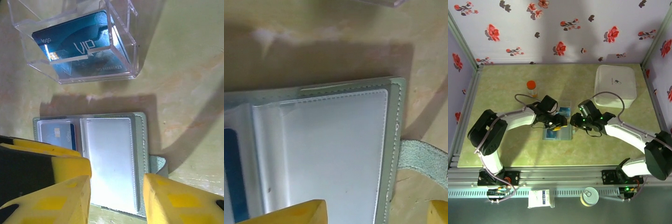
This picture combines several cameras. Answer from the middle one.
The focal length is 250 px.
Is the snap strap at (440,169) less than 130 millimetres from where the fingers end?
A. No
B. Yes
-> B
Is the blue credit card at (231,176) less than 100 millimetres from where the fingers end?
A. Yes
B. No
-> A
